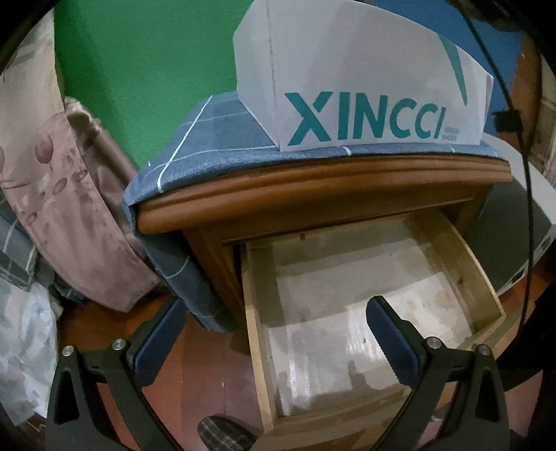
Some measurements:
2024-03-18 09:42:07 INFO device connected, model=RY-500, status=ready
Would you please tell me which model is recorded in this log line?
The model recorded is RY-500.
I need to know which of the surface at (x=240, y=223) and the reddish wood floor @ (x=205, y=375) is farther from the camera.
The reddish wood floor @ (x=205, y=375).
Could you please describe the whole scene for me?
A wooden piece of furniture with an open, empty drawer stands on a reddish-brown floor, with a blue cloth and a white box with teal lettering on top. Pinkish fabric hangs at the left in front of a green wall. Two dark gripper fingers reach in from the bottom of the view.
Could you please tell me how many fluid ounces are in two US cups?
16 US fluid ounces
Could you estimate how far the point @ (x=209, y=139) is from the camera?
It's 6.8 inches away.
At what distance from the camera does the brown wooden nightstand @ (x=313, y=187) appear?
5.3 inches from the camera.
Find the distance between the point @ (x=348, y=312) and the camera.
Estimated at 11.1 inches.
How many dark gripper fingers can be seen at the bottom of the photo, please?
Two
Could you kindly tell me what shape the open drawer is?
The open drawer is rectangular.
